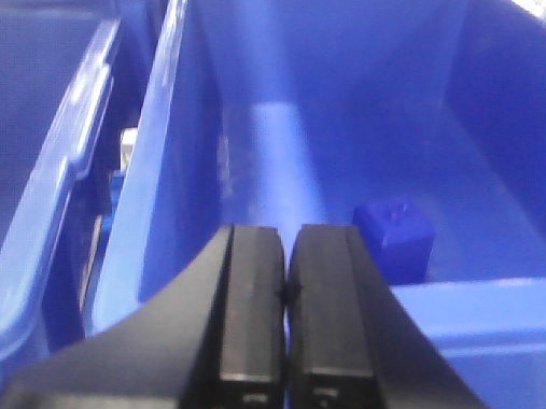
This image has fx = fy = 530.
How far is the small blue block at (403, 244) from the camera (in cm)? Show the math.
Real span ≈ 7.0 cm
Edge pixels: (380, 201), (424, 280)
Span in the image = √((424 - 380)² + (280 - 201)²) = 90 px
Depth = focal length · real span / span in the image = 530 · 7.0 / 90 = 41.2 cm
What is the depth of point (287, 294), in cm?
10.1
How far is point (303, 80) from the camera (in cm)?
66.4
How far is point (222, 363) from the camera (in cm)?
8.0
